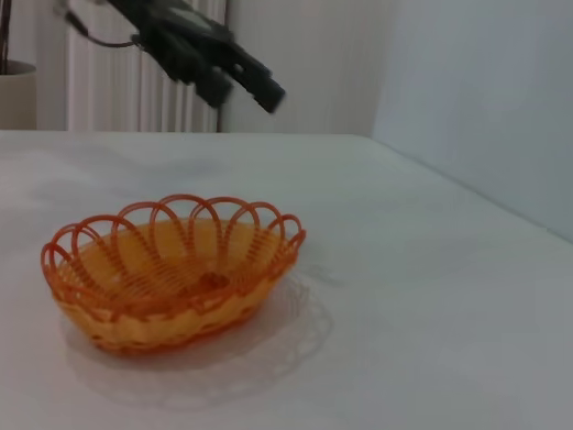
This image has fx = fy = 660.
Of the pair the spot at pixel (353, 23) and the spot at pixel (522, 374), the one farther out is the spot at pixel (353, 23).
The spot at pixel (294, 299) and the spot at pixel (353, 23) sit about 90.7cm from each other.
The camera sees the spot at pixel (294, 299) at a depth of 44.0cm.
